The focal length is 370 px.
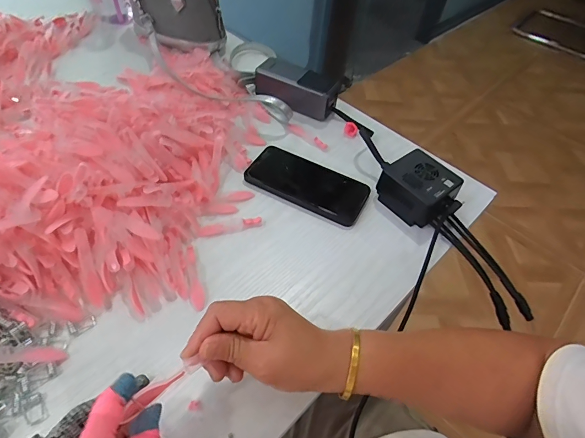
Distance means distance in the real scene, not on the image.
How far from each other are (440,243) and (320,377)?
26.2cm

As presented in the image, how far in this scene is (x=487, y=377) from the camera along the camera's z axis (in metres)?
0.304

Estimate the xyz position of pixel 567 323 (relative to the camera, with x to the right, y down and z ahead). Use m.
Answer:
(1.035, 0.393, 1.411)

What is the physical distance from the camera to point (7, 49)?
62.5 cm

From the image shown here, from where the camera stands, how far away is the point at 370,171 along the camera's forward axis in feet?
1.727

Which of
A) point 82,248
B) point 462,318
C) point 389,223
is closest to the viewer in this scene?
point 82,248

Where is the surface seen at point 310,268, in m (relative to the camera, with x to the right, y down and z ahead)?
(0.021, 0.056, 0.424)

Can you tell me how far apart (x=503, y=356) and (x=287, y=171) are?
32.1 centimetres

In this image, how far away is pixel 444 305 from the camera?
50.61 inches

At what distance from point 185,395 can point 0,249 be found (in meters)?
0.222

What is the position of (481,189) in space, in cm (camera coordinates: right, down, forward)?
(27.2, -4.2, 53.9)

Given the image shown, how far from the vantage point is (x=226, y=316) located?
281mm

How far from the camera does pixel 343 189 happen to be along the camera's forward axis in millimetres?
494

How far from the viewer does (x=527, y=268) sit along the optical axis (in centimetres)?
147.7

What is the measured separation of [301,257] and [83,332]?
0.760 feet

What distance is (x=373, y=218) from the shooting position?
47.9 centimetres

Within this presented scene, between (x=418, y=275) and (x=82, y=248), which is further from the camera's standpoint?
(x=418, y=275)

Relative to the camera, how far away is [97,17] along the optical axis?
0.760 meters

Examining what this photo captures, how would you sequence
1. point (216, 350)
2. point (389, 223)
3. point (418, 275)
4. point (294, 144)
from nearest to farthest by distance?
point (216, 350)
point (418, 275)
point (389, 223)
point (294, 144)

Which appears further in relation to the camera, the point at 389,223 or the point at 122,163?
the point at 389,223

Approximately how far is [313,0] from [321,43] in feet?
0.581

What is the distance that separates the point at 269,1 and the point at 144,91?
58.53 inches

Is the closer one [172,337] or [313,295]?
[172,337]
